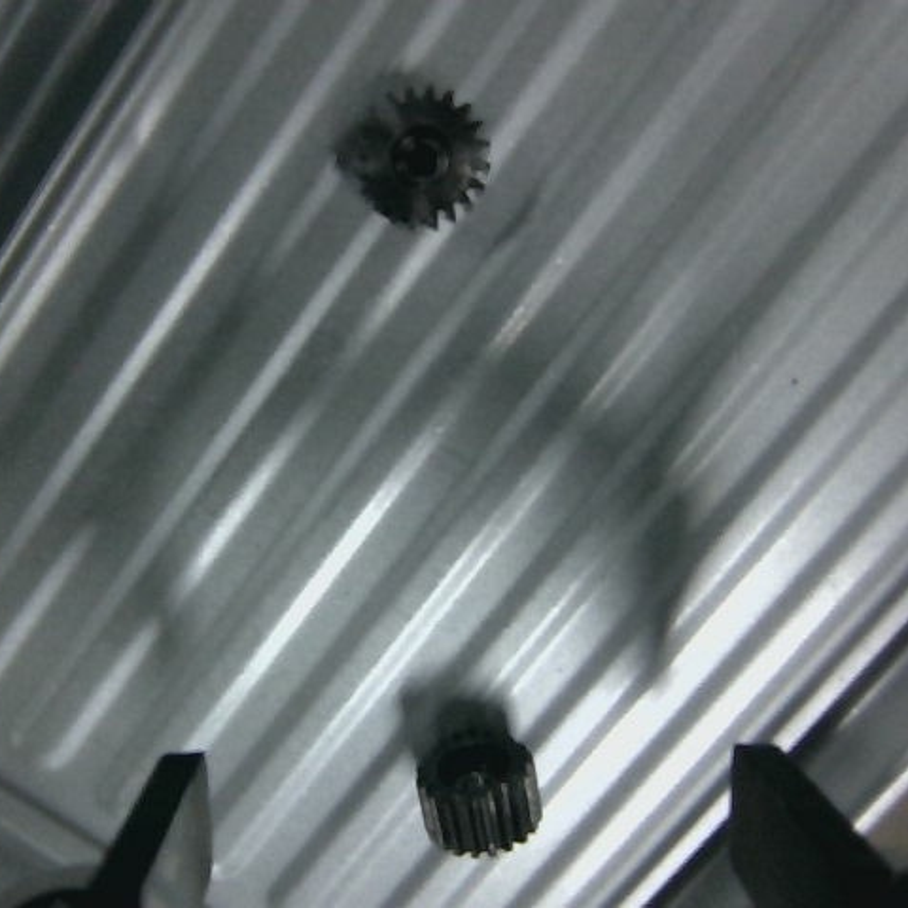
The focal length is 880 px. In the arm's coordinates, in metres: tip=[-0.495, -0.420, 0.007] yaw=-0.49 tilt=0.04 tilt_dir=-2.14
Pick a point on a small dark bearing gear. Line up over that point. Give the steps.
Small dark bearing gear: pixel (419, 156)
Going straight down, the gripper lands at: (463, 770)
Offset right in the image ~ -0.007 m
Offset up in the image ~ 0.106 m
Image right, in the arm's axes = (cos(yaw), sin(yaw)) = (cos(-0.49), sin(-0.49)) = (0.882, -0.471)
Image up, in the arm's axes = (-sin(yaw), cos(yaw)) = (0.471, 0.882)
Move = offset right * image right + offset up * image up = -0.007 * (0.882, -0.471) + 0.106 * (0.471, 0.882) = (0.044, 0.097) m
Target = tip + move = (-0.495, -0.420) + (0.044, 0.097) = (-0.451, -0.323) m
Distance to move = sqrt(0.044**2 + 0.097**2) = 0.107 m
Lined up before moving (within 0.02 m)? 0.107 >= 0.02, so no
